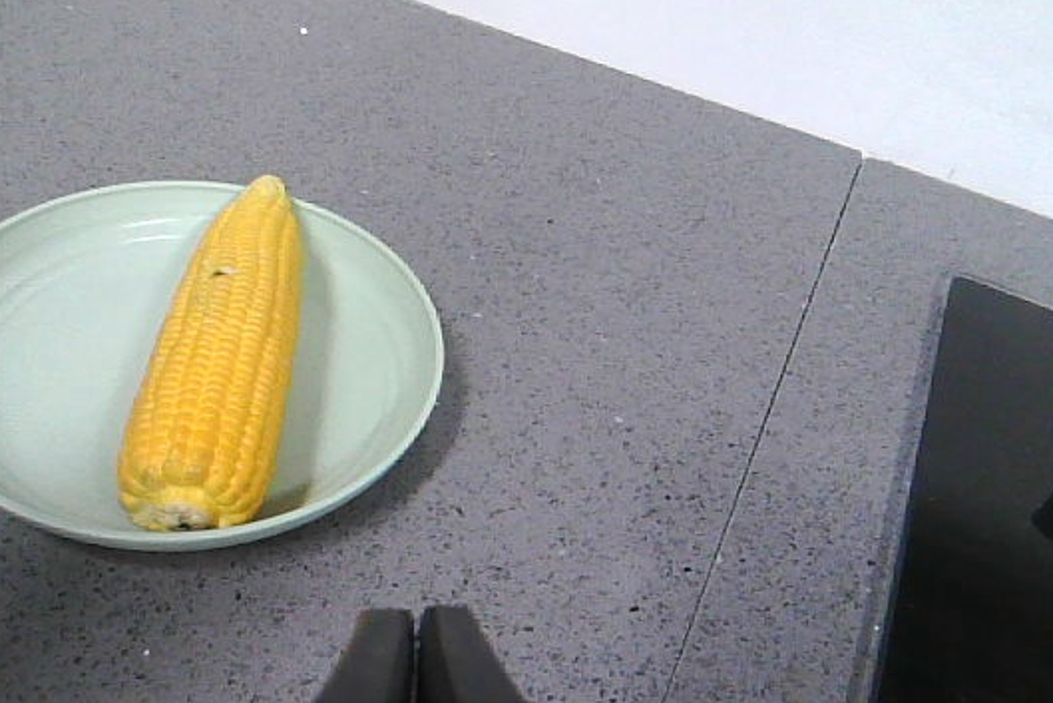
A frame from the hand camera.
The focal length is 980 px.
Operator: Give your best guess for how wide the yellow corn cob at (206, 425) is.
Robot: ~1.8 inches
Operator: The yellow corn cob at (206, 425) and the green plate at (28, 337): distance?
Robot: ~4.5 inches
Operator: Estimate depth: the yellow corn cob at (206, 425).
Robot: ~12.2 inches
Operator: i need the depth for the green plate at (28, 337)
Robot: ~15.0 inches
